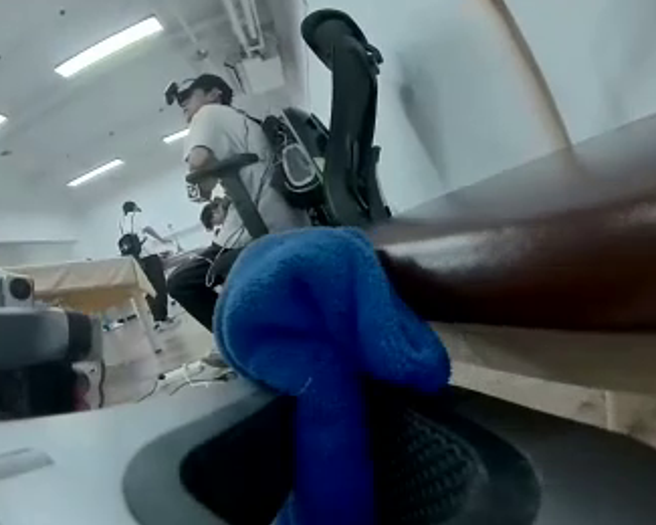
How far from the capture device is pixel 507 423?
68 millimetres

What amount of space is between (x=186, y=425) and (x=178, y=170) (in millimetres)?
5971

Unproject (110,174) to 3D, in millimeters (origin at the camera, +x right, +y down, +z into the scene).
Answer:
(-4161, -1558, 4944)

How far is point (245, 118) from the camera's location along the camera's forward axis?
1.049m

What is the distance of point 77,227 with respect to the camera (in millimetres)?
4807

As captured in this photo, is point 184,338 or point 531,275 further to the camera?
point 184,338

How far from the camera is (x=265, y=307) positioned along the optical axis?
9.5cm

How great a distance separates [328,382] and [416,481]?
4.1 cm

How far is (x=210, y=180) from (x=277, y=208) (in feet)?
0.807

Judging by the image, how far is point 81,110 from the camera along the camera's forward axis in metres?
3.610

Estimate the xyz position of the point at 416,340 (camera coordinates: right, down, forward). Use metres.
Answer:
(0.029, 0.026, 0.098)

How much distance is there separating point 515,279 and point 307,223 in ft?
3.520

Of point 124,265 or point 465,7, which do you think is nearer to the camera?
point 465,7

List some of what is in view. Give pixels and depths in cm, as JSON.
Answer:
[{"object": "cloth", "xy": [319, 342], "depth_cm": 9.7}]

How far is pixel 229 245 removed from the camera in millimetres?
1029

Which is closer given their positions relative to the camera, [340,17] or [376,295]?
[376,295]

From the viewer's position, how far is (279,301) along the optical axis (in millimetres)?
95

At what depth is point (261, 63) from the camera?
3.455 meters
